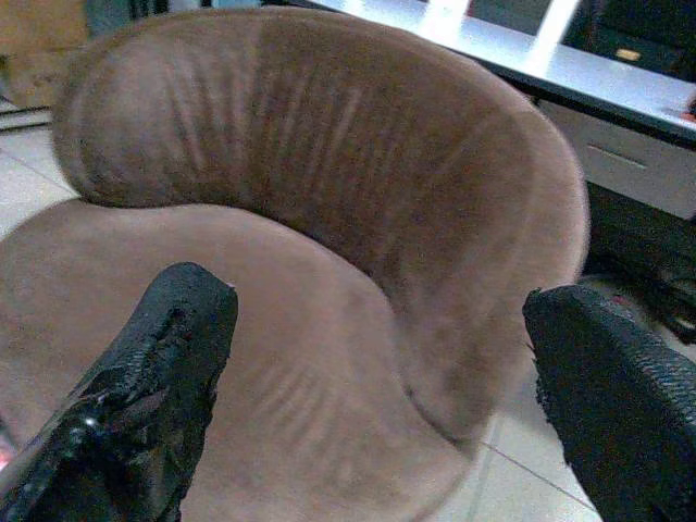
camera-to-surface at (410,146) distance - 69 cm
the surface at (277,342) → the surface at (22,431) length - 29 cm
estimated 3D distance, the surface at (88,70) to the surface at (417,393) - 70 cm
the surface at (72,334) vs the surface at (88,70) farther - the surface at (88,70)
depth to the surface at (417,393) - 57 cm
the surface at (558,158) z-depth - 58 cm
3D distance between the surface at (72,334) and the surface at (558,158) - 65 cm
